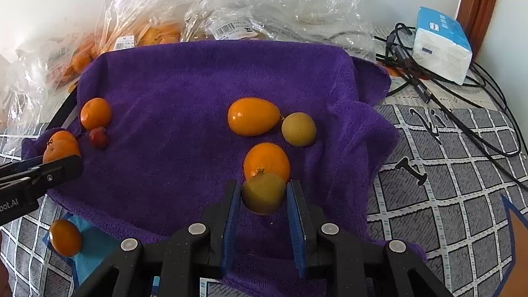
The gripper is over the small yellow-brown fruit located at (298, 128) and must go to the small red fruit located at (98, 135). Which way across the image should it move, right or left?
left

Were the small red fruit located at (98, 135) exchanged with an item placed at the very middle of the picture, in which direction, right or left, would the small red fruit located at (98, 135) be carried?
right

Turning the picture 90 degrees anticlockwise into portrait, which half would hold the purple towel located at (170, 158), the bottom or top?
bottom

